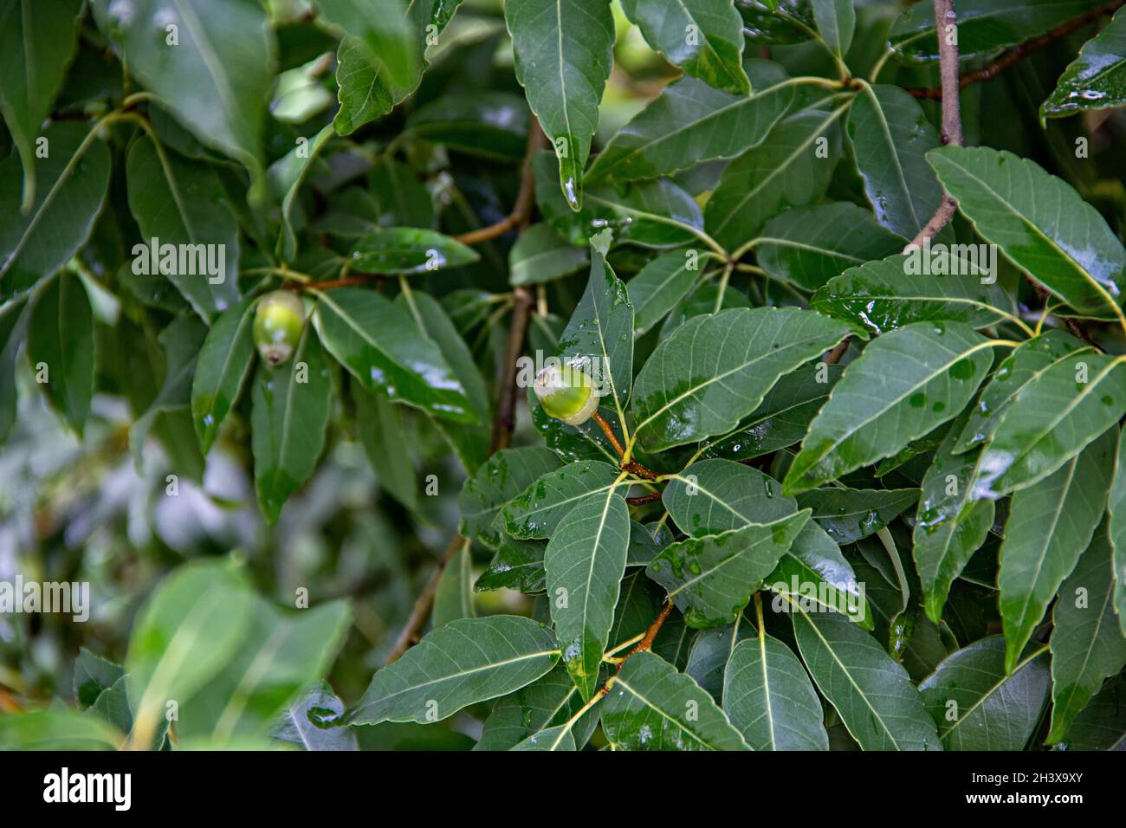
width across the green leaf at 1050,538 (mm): 28
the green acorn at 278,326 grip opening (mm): 15
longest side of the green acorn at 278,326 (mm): 25
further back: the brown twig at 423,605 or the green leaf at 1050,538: brown twig
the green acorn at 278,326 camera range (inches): 16.1
